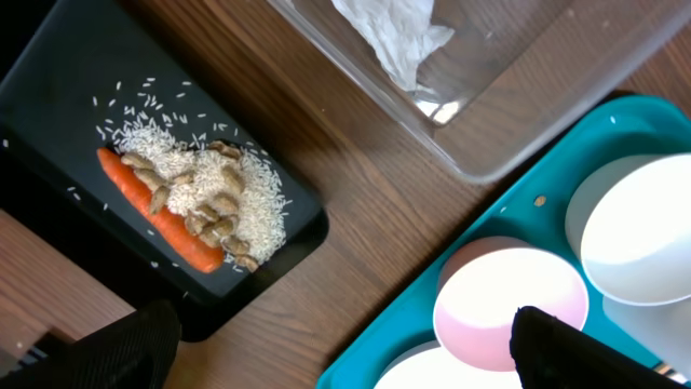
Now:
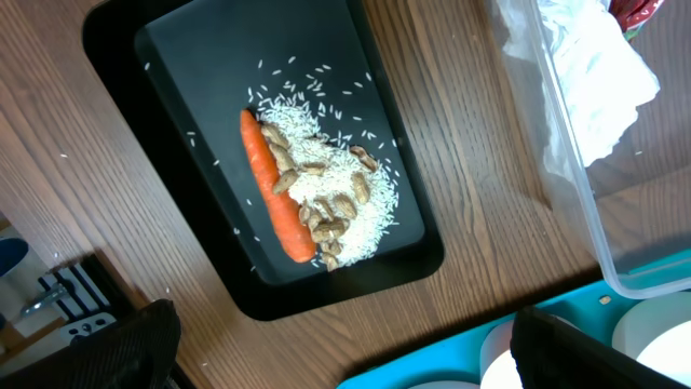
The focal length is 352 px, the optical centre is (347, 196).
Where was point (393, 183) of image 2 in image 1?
[265, 163]
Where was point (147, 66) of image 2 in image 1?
[6, 143]
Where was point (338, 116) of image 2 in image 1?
[184, 120]
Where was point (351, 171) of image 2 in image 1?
[219, 167]
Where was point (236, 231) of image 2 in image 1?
[155, 264]
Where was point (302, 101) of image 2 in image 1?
[147, 119]
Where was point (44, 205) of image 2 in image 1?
out of view
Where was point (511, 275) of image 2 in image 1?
[430, 210]
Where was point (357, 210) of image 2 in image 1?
[241, 202]
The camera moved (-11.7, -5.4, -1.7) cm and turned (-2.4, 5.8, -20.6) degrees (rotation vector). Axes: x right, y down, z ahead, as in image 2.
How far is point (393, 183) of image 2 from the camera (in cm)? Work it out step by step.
In image 1: (265, 163)
Lens distortion: small
With the camera's turn undone = (265, 163) rotated by (2.4, -5.8, 20.6) degrees = (247, 113)
Disparity in x = 247 - 393 = -146 px
Pixels from centre = 247 - 347 = -100 px
Depth = (focal length * move right - pixels from centre * move ahead) / disparity = (352 * (-11.7) - (-100) * (-1.7)) / (-146) = (-4118.4 - 170) / (-146) = -4288.4 / (-146) = 29.4 cm
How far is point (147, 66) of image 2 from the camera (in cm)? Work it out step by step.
In image 1: (6, 143)
Lens distortion: small
With the camera's turn undone = (6, 143) rotated by (2.4, -5.8, 20.6) degrees = (-26, -17)
Disparity in x = -26 - 147 = -173 px
Pixels from centre = -26 - 347 = -373 px
Depth = (focal length * move right - pixels from centre * move ahead) / disparity = (352 * (-11.7) - (-373) * (-1.7)) / (-173) = (-4118.4 - 634.1) / (-173) = -4752.5 / (-173) = 27.5 cm
